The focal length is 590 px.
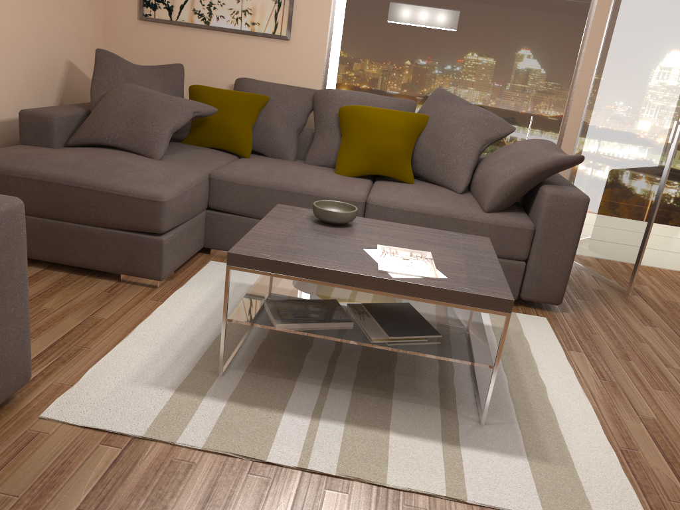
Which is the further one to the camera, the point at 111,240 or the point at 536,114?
the point at 536,114

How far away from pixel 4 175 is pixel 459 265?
95.4 inches

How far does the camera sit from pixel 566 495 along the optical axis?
6.67ft

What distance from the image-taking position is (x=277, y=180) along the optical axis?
366cm

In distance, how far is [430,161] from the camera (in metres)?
4.06

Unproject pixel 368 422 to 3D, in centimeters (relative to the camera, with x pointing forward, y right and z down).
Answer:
(229, 11, 65)

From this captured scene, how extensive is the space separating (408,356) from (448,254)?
1.84ft

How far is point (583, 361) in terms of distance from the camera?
3069 mm

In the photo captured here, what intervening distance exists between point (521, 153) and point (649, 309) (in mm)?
1420

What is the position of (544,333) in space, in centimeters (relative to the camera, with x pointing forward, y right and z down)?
(334, 116, 44)

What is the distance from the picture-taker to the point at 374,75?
479 cm

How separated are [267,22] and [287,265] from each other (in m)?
3.12

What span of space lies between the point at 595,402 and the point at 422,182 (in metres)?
1.99

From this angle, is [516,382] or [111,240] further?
[111,240]

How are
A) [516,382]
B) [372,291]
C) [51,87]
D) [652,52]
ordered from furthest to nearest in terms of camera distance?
1. [51,87]
2. [652,52]
3. [516,382]
4. [372,291]

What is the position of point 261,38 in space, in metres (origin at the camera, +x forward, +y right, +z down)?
(4.78, -0.64, -1.75)

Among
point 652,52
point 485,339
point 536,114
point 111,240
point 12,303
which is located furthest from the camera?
point 536,114

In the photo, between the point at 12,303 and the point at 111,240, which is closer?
the point at 12,303

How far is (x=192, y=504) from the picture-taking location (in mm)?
1781

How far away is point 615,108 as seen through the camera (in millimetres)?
4331

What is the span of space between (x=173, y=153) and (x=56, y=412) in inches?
85.8

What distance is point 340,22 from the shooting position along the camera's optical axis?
15.4 feet

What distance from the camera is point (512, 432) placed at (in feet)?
7.71
